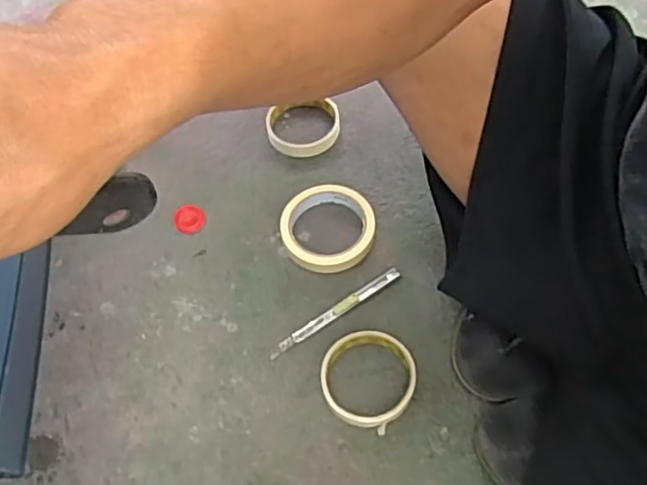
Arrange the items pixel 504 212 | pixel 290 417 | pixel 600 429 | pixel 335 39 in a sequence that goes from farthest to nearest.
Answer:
1. pixel 290 417
2. pixel 504 212
3. pixel 600 429
4. pixel 335 39

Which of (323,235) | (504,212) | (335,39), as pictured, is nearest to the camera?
(335,39)

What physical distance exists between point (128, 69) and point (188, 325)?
0.449 metres

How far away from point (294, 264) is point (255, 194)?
0.099m

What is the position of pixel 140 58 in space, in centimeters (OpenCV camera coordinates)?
(-6.0, -6.0, 20.0)

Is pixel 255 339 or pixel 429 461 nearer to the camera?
pixel 429 461

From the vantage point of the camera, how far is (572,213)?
0.468 metres

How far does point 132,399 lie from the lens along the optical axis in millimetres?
582

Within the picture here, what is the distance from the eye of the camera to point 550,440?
0.504 metres

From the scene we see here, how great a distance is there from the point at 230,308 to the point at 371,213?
0.586 ft

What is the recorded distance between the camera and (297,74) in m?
0.258

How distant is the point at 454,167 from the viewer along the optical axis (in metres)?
0.522

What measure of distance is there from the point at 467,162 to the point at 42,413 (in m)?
0.452

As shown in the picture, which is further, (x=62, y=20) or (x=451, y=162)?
(x=451, y=162)

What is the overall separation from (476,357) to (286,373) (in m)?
0.175

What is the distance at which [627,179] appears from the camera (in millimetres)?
367

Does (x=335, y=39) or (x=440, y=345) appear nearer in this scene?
(x=335, y=39)

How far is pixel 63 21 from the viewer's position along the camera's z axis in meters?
0.205

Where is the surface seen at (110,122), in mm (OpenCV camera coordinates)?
(-68, -38, 196)

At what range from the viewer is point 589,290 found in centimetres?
46.0

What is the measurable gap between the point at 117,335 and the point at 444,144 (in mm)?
373

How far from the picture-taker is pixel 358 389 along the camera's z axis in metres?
0.583

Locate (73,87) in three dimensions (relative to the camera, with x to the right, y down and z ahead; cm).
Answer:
(-7.7, -4.8, 18.7)
